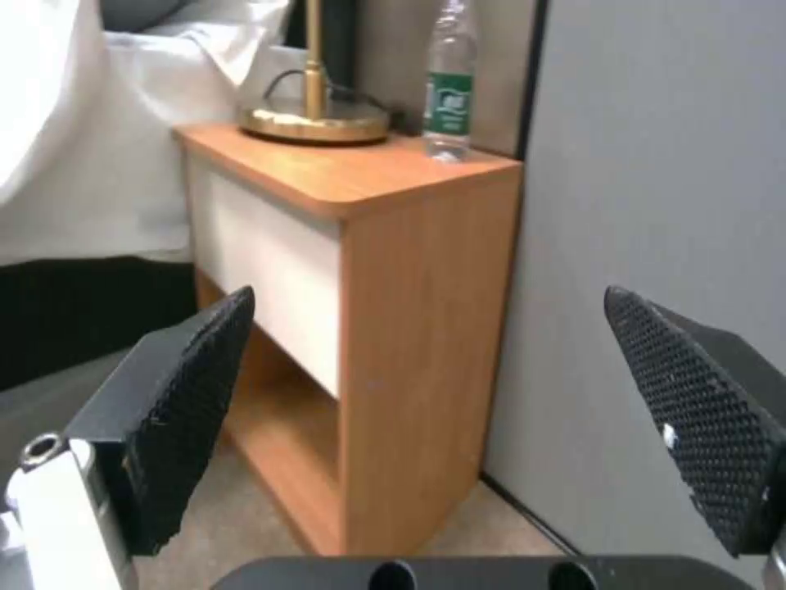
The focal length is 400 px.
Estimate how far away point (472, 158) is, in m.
0.546
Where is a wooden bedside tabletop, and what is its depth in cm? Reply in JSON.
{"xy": [360, 172], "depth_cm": 43.2}
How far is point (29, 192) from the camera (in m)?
0.458
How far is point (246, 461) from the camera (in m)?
0.661
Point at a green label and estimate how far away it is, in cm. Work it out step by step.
Position in the image: (449, 91)
Opposite edges: (426, 102), (471, 105)
Apparent size = √((471 − 426)² + (105 − 102)²) = 45 px
Real size ≈ 5.6 cm
Distance = focal length × real size / apparent size = 400 × 5.6 / 45 = 49.8 cm
